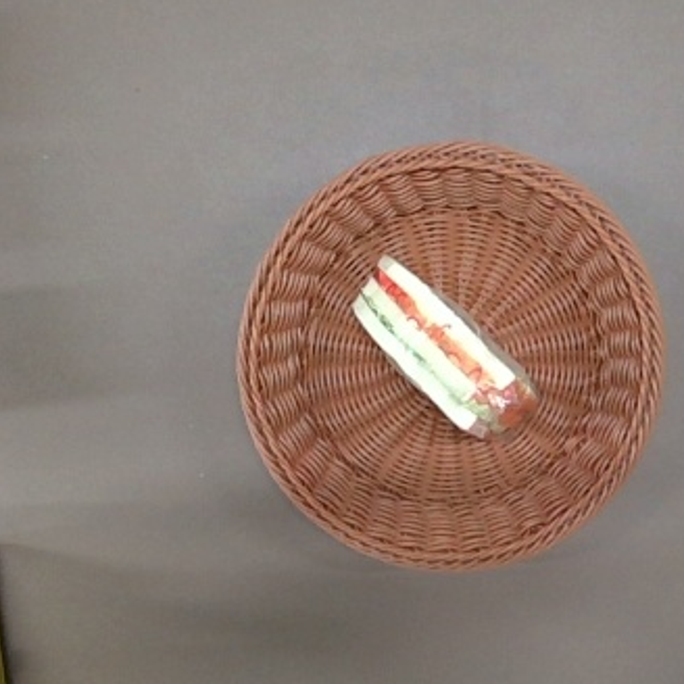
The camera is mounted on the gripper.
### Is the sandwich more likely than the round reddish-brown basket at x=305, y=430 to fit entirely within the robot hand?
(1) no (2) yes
2

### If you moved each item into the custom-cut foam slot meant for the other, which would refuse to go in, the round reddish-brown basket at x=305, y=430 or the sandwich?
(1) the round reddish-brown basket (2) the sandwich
1

